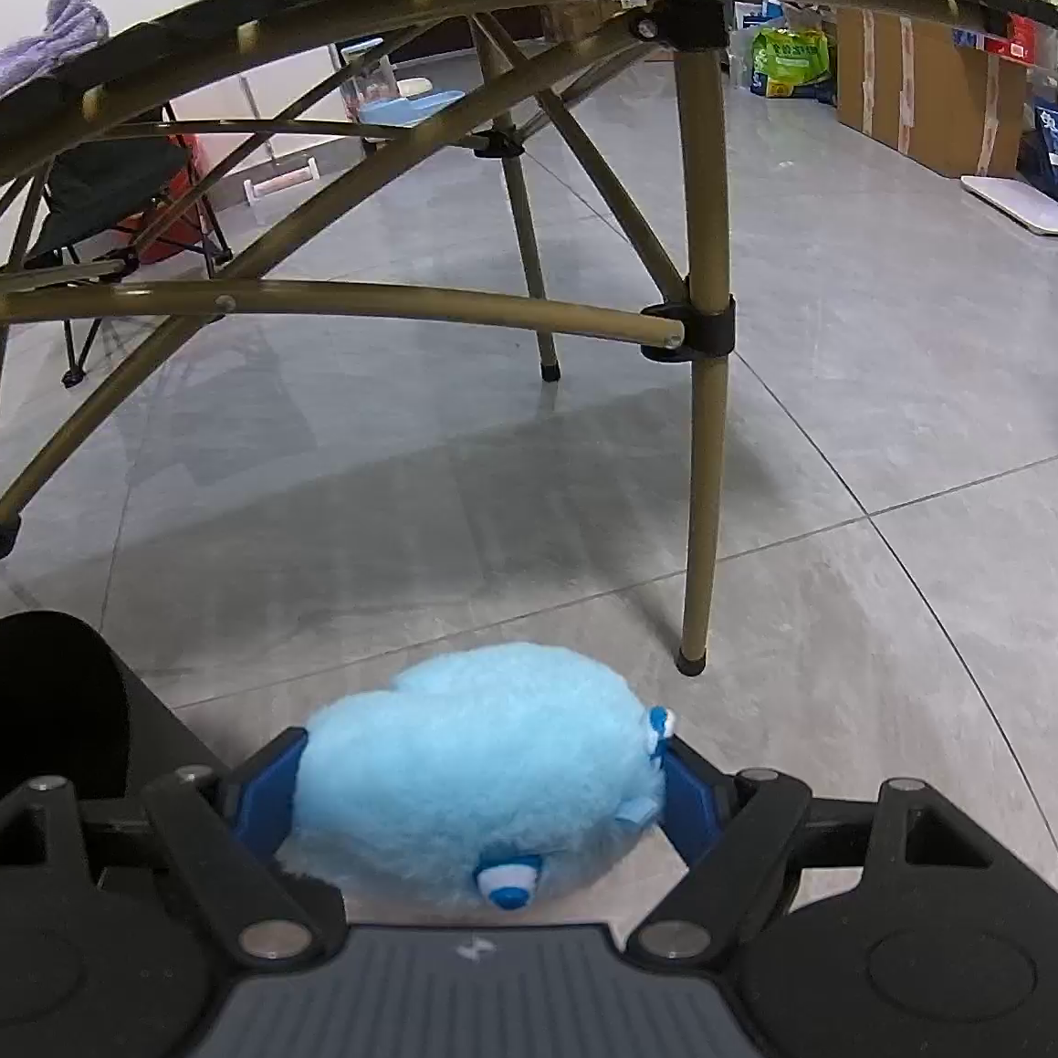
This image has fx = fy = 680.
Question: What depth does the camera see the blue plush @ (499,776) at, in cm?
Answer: 10.5 cm

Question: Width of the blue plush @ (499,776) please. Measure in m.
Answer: 0.063 m

